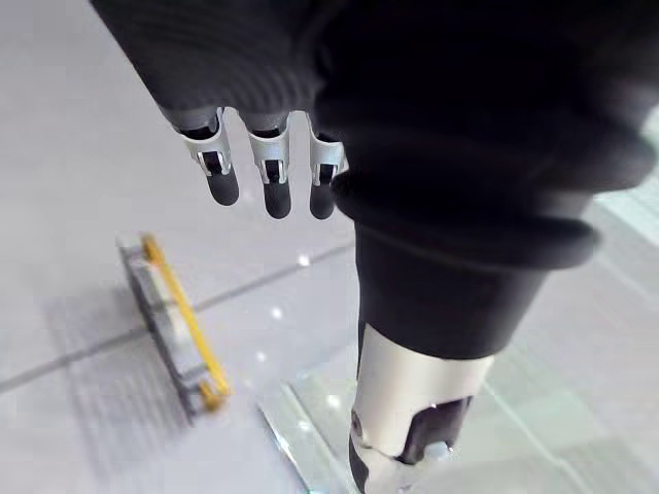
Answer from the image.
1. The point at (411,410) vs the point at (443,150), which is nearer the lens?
the point at (443,150)
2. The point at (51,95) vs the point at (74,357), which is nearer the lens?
the point at (74,357)
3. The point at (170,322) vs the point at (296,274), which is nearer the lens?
the point at (170,322)
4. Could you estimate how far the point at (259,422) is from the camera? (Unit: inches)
17.8 inches
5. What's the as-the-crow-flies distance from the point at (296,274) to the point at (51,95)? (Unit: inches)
28.9 inches
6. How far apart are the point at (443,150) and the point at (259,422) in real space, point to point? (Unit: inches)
19.6 inches
